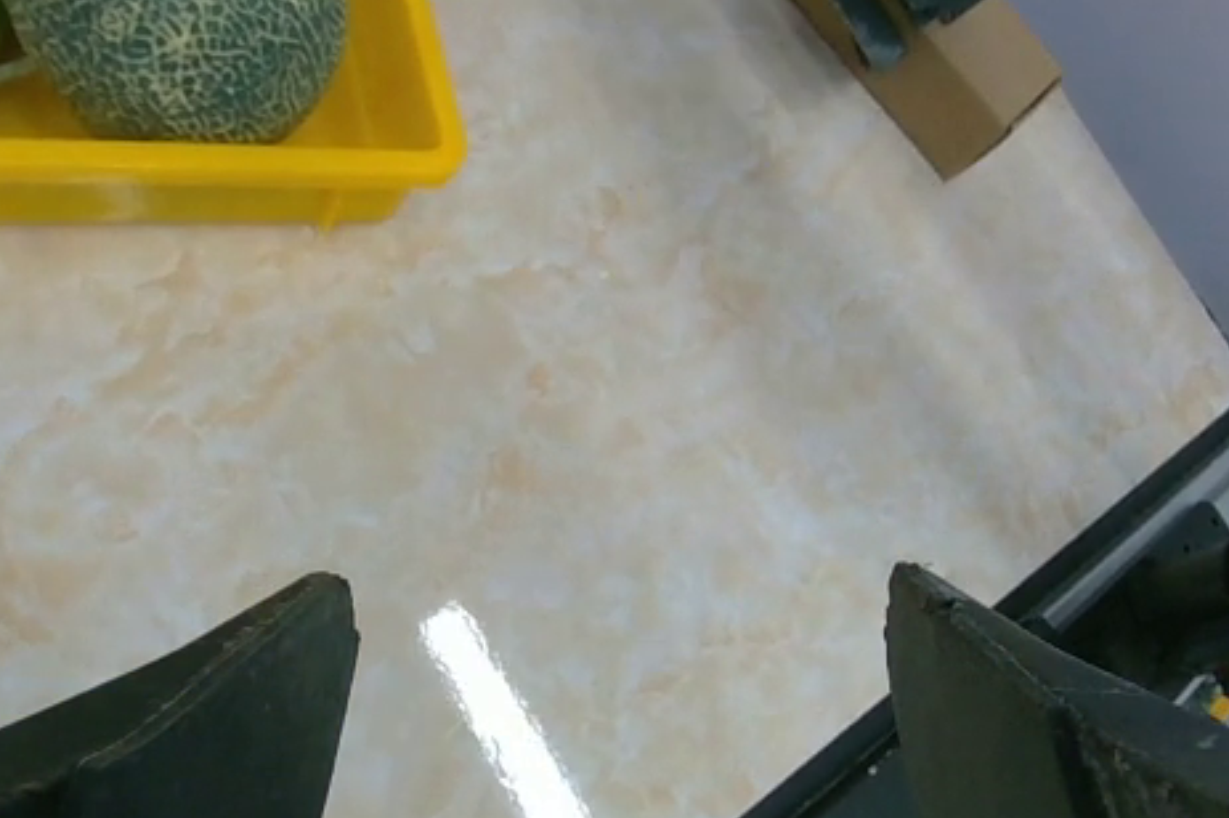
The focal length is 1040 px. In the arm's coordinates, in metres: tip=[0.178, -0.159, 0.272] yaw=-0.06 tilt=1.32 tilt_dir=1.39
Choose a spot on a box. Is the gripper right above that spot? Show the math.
Box: at (402, 94)
Spot straight below the gripper: (299, 791)
Gap right in the image ≈ -0.002 m
Gap up in the image ≈ 0.279 m
Image right, in the arm's axes = (cos(yaw), sin(yaw)) = (cos(-0.06), sin(-0.06)) = (0.998, -0.060)
Image up, in the arm's axes = (-sin(yaw), cos(yaw)) = (0.060, 0.998)
Move = gap right × image right + gap up × image up = -0.002 × (0.998, -0.060) + 0.279 × (0.060, 0.998) = (0.015, 0.279) m
Target = tip + move = (0.178, -0.159) + (0.015, 0.279) = (0.193, 0.120) m
Length of the move = √(0.015² + 0.279²) = 0.279 m
Lined up (within 0.02 m)? 0.279 ≥ 0.02, so no
